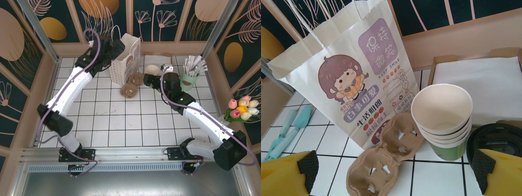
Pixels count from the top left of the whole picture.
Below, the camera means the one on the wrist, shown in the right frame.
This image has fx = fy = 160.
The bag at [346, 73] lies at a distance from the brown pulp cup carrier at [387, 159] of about 20.1 cm.
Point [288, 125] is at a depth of 58.9 cm.
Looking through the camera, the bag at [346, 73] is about 26.1 cm away.
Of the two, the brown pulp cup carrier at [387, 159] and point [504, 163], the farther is the brown pulp cup carrier at [387, 159].
